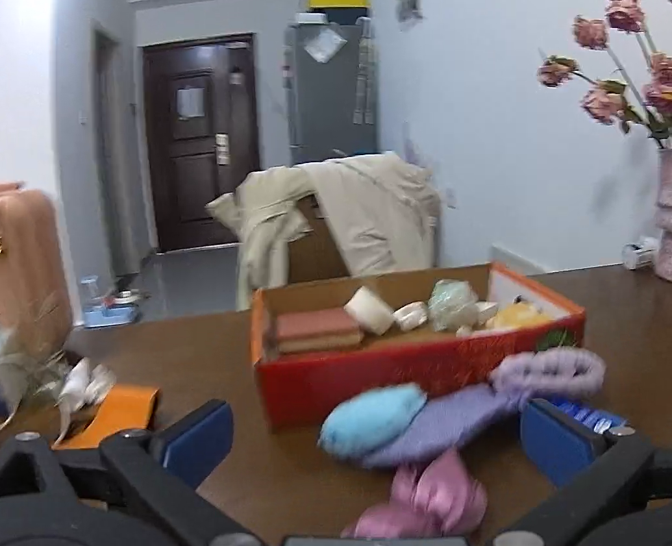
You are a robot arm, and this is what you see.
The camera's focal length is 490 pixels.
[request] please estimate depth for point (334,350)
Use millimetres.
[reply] 558 millimetres
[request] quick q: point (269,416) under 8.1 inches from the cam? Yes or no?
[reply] no
